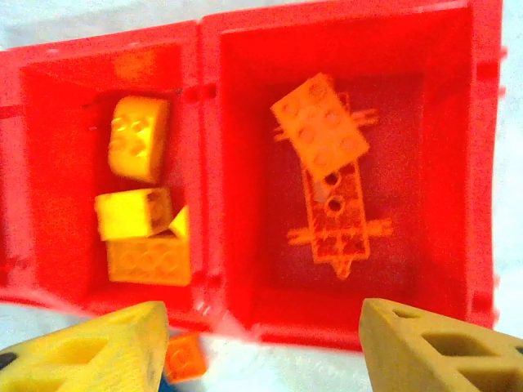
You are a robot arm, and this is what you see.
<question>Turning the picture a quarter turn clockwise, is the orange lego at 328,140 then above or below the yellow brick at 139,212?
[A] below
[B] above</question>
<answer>[A]</answer>
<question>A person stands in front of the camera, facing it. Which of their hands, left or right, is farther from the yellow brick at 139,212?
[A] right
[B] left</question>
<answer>[B]</answer>
